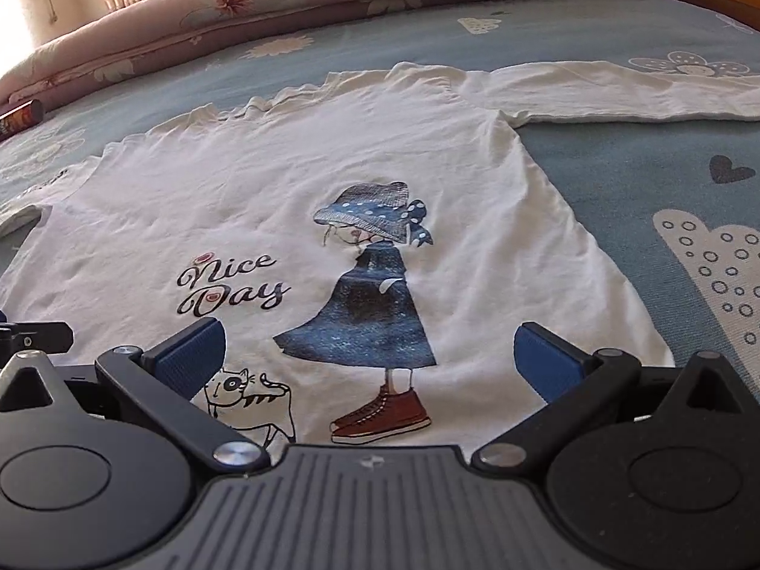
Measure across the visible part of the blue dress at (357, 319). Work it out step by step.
Actual size ≈ 6.9 cm
Opposite edges: (278, 345), (413, 301)
Apparent size = √((413 - 278)² + (345 - 301)²) = 142 px
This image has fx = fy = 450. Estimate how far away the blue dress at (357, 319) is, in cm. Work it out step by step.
Distance = focal length × actual size / apparent size = 450 × 6.9 / 142 = 21.9 cm
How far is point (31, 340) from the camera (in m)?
0.190
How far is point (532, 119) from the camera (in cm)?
34.2
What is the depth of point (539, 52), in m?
0.514
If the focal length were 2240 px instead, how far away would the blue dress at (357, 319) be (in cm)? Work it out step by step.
Distance = focal length × actual size / apparent size = 2240 × 6.9 / 142 = 108.8 cm
